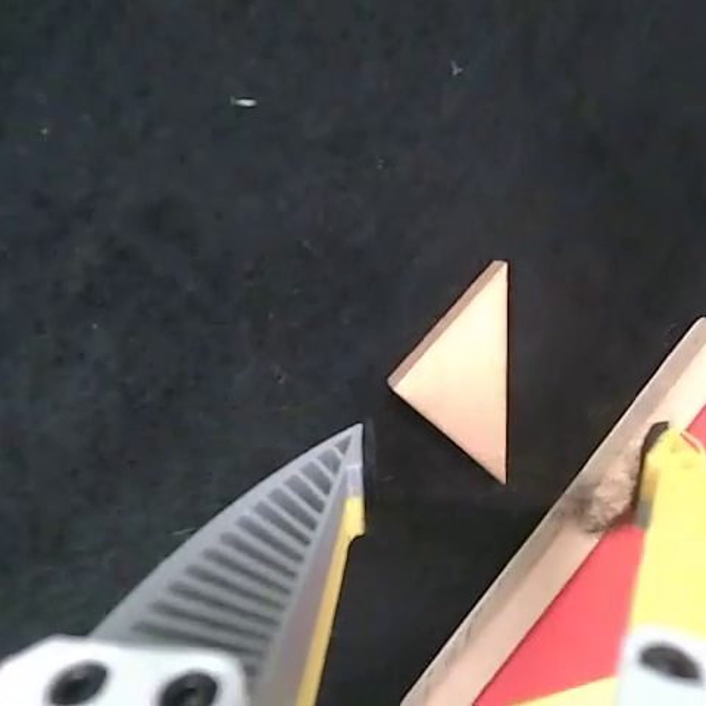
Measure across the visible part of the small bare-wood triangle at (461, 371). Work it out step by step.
Real size ≈ 2.6 cm
Opposite edges: (393, 370), (508, 372)
Apparent size = √((508 - 393)² + (372 - 370)²) = 115 px
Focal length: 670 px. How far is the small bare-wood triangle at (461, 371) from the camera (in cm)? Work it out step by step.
Depth = focal length · real size / apparent size = 670 · 2.6 / 115 = 15.1 cm
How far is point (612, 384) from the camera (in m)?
0.16
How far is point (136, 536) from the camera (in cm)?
13.7
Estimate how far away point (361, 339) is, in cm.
14.1
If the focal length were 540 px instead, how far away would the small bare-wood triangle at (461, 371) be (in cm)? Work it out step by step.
Depth = focal length · real size / apparent size = 540 · 2.6 / 115 = 12.2 cm
